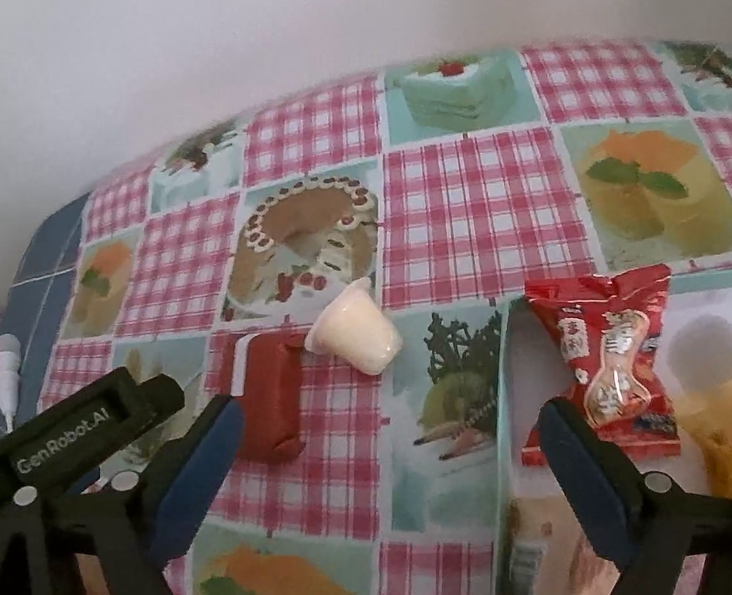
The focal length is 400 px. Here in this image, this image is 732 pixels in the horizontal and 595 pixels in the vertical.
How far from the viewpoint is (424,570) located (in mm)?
153

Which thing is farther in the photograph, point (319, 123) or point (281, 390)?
point (319, 123)

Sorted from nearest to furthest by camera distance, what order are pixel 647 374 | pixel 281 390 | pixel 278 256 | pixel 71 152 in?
pixel 647 374
pixel 281 390
pixel 278 256
pixel 71 152

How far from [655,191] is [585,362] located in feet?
0.49

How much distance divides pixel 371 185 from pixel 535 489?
0.21m

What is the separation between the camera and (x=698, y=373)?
0.14m

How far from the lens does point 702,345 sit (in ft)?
0.48

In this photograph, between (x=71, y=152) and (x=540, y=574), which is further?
(x=71, y=152)

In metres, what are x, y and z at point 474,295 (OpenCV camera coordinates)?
(0.058, -0.001, 0.210)

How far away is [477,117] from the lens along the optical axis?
0.26 m

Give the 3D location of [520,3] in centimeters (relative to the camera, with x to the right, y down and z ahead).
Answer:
(12.9, -25.4, 25.6)

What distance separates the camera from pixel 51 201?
50.9 centimetres

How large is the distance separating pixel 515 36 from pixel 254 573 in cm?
44.5

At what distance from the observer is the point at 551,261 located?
0.20 m

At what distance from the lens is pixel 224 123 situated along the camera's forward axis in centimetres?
35.7

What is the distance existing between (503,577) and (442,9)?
15.31 inches

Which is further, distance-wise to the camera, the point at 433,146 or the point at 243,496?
the point at 433,146

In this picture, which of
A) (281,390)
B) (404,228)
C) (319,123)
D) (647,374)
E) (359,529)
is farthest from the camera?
(319,123)

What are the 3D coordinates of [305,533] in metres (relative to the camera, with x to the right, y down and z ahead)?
(-0.033, 0.122, 0.180)

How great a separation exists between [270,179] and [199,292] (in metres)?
0.11

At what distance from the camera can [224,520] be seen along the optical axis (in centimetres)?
19.6

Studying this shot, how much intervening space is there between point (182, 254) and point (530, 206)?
273mm

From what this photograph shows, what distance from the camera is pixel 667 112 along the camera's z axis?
0.21 meters
